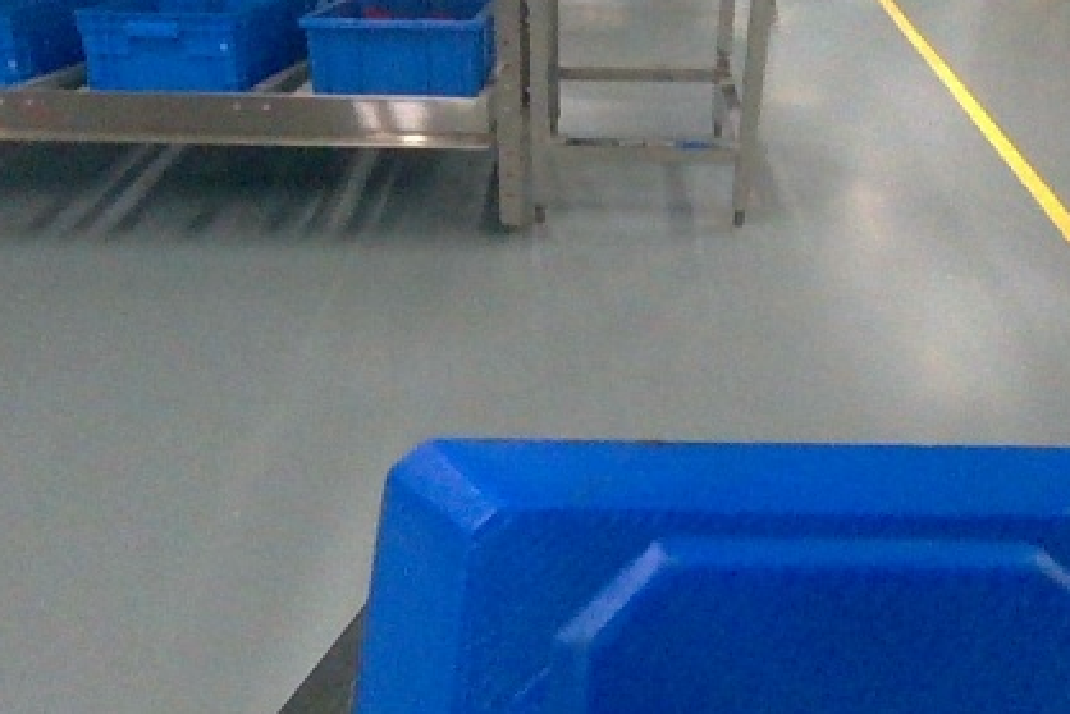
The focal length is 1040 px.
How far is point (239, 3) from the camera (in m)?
2.38
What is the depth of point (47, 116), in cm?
203.0
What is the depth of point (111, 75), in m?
2.06
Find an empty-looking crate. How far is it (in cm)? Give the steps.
Pixel: (400, 34)
Edges: (308, 37), (492, 37)
Apparent span = 492 - 308 = 184 px
Physical span ≈ 35.9 cm
Distance from the camera = focal length × physical span / apparent span = 1040 × 35.9 / 184 = 202.9 cm
